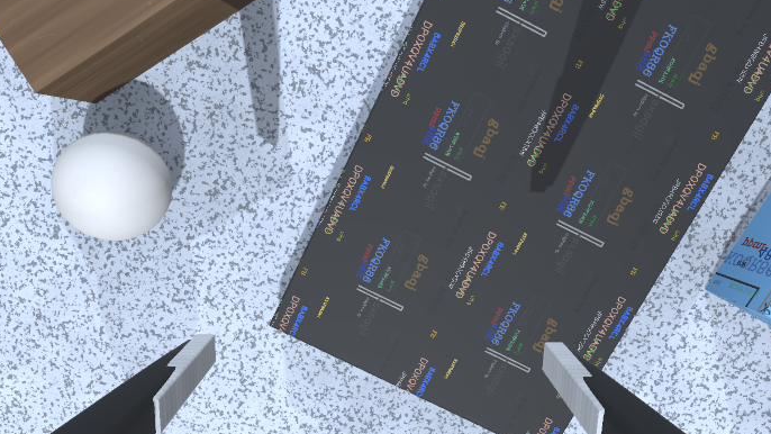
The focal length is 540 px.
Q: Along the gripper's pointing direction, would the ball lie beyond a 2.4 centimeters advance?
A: Yep
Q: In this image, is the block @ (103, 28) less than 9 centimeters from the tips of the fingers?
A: Nope
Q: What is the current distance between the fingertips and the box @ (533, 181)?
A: 9.8 centimeters
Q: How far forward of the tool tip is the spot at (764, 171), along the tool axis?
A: 8.4 centimeters
